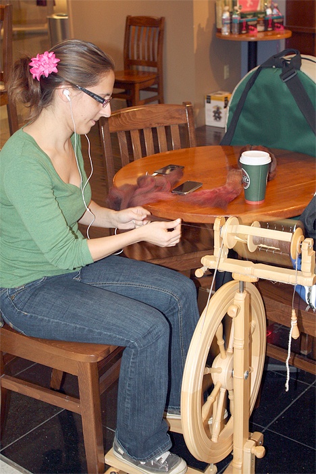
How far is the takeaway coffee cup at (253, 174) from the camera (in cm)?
154.8
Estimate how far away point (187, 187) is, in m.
1.716
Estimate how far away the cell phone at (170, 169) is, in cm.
186.1
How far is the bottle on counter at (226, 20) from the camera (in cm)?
482.0
